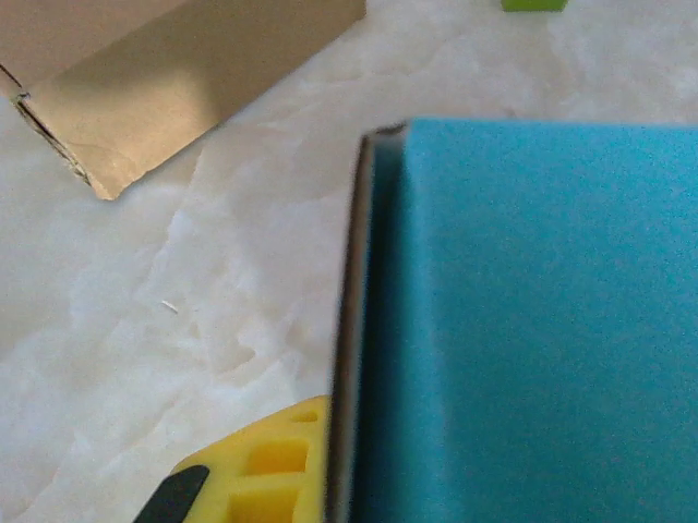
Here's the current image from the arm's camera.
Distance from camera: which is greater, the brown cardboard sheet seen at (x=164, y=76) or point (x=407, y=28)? point (x=407, y=28)
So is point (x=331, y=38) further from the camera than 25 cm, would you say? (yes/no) no
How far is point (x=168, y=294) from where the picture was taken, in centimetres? ~15.5 cm
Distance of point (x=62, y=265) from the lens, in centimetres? ~15.7 cm
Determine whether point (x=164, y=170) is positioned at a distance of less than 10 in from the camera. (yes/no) yes
